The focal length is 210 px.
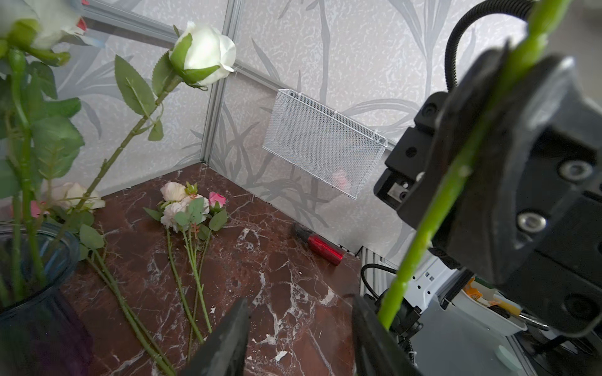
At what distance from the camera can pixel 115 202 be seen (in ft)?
1.766

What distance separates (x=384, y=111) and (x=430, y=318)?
61.2 centimetres

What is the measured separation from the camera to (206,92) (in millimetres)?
753

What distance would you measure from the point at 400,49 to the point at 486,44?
200mm

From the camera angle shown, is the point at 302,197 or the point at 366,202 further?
the point at 302,197

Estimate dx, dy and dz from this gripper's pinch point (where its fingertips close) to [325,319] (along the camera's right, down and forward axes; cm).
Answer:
(6.2, 24.8, 41.8)

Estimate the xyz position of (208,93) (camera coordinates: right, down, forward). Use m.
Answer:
(-0.330, -0.320, 0.765)

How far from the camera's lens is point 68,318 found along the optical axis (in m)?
0.241

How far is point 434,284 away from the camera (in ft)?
1.388

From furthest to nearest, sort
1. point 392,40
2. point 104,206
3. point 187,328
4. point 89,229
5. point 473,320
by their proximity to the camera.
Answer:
point 473,320
point 392,40
point 104,206
point 89,229
point 187,328

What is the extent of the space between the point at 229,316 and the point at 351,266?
0.684 meters

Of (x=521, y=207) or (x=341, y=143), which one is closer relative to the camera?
(x=521, y=207)

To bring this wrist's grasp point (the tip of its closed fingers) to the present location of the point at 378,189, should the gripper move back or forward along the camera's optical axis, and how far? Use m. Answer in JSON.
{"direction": "forward", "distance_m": 0.047}

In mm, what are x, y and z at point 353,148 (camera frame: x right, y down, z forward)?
(170, -115, 671)

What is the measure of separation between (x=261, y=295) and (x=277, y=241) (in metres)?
0.180

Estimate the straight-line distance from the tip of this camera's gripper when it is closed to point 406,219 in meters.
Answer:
0.064

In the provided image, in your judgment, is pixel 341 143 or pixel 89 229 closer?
pixel 89 229

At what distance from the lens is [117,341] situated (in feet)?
1.105

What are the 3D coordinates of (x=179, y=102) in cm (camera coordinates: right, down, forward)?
(-38.5, -25.4, 67.3)

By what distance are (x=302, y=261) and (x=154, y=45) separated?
666 mm

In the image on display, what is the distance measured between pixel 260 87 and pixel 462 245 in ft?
2.546

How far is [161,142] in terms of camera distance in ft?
2.248

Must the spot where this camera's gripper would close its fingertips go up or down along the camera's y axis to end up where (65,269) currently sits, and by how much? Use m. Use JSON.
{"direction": "down", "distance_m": 0.022}

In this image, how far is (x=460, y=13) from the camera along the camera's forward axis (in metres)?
0.528

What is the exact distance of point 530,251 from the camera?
3.03 inches

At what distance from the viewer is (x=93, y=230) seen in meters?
0.430

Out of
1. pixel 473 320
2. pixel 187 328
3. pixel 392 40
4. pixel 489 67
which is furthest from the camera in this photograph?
pixel 473 320
